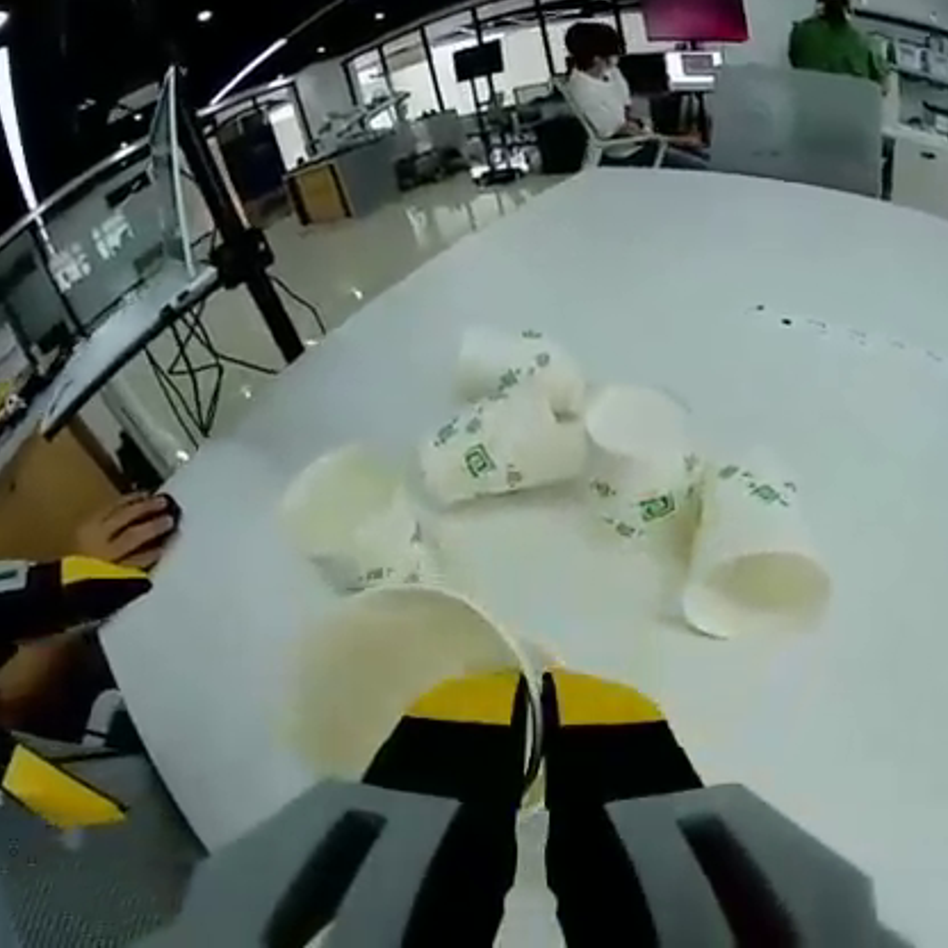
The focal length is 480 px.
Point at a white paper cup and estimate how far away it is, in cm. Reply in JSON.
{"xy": [495, 361], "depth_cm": 33.7}
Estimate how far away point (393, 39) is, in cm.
418.4
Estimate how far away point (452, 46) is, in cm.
402.4
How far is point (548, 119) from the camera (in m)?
3.327
